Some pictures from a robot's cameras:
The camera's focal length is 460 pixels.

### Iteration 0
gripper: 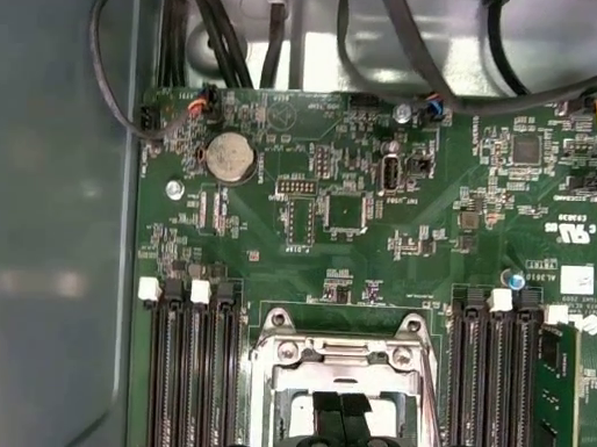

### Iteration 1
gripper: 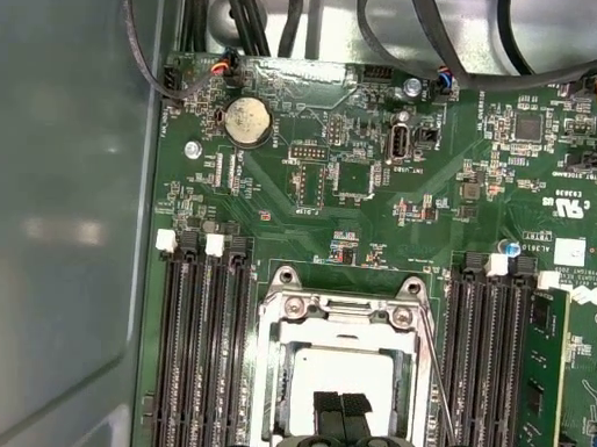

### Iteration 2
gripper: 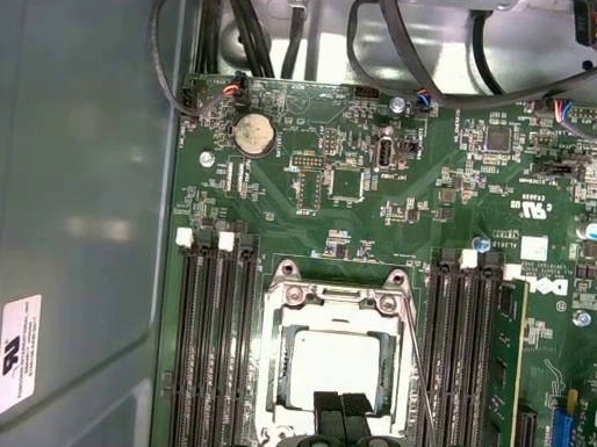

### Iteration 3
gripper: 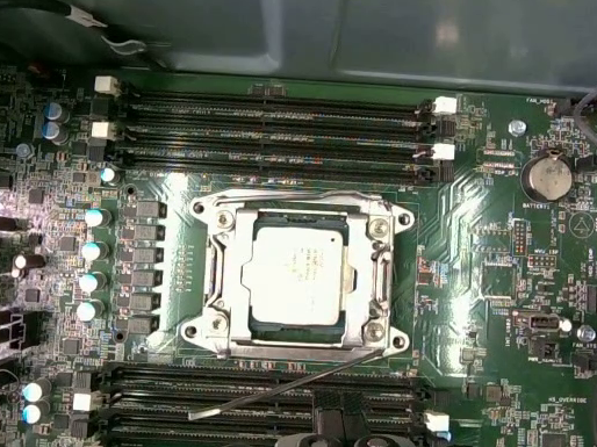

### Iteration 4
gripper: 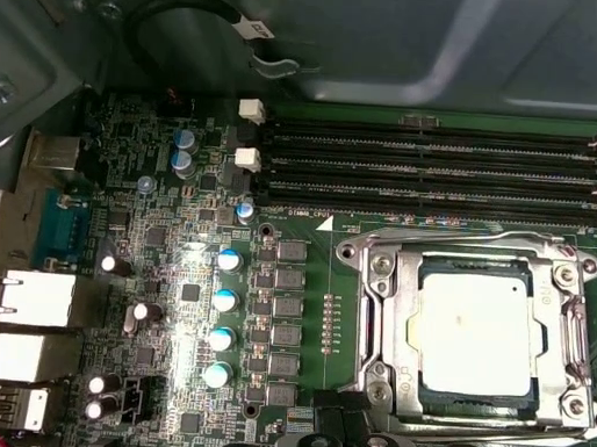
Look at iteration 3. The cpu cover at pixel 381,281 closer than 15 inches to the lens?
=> yes
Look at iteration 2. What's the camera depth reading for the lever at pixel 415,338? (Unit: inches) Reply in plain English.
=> The depth is 9.0 inches.
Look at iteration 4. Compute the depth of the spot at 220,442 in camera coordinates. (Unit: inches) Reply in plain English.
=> The spot at 220,442 sits about 6.5 inches away.
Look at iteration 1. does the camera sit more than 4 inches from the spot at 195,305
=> yes
